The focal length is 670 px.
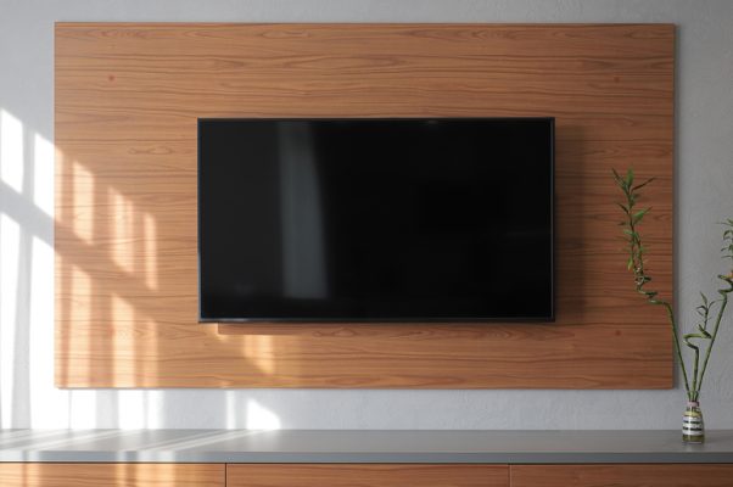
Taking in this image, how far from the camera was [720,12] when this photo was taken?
8.00 ft

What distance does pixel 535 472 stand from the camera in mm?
2037

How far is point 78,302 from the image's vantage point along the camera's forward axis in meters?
2.40

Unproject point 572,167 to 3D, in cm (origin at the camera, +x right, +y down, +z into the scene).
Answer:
(74, -27, 240)

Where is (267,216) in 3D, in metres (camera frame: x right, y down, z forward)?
(-0.35, -0.10, 2.34)

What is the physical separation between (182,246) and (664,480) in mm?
1758

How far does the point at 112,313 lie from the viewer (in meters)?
2.40

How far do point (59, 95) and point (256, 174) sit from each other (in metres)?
0.78

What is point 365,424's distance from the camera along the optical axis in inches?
94.5

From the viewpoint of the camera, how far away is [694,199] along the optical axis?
2.42 meters

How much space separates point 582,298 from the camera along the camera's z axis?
239 cm

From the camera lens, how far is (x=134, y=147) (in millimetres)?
2404

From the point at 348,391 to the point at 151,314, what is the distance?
76 cm

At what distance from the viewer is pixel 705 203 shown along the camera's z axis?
7.94ft

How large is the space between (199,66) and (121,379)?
1.16 metres

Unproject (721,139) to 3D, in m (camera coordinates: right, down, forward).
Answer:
(1.29, -0.38, 2.43)

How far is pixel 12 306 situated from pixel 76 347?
28 centimetres

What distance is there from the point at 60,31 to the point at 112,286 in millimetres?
942

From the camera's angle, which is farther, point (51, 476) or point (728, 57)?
point (728, 57)
